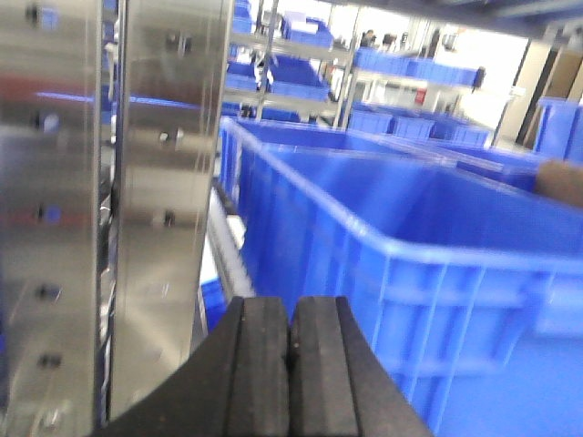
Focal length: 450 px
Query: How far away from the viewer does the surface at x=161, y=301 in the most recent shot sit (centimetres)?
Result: 27.4 centimeters
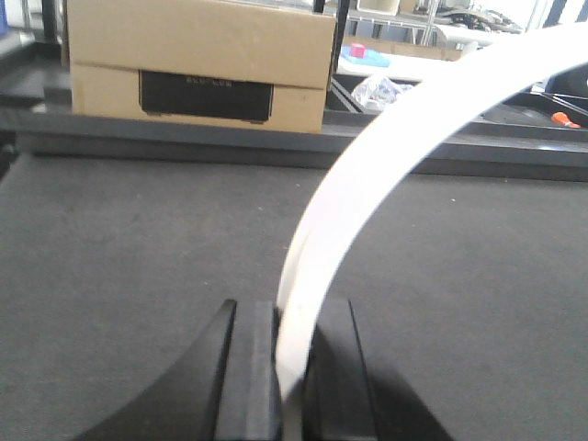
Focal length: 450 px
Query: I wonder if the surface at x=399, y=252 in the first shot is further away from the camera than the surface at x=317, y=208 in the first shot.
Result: no
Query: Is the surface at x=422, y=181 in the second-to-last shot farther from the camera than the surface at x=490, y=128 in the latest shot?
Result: no
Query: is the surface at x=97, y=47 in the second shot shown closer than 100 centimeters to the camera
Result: yes
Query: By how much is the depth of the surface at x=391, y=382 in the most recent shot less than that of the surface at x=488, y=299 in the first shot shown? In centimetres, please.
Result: 19.5 centimeters
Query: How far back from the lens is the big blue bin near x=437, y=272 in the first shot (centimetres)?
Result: 26.5 centimeters
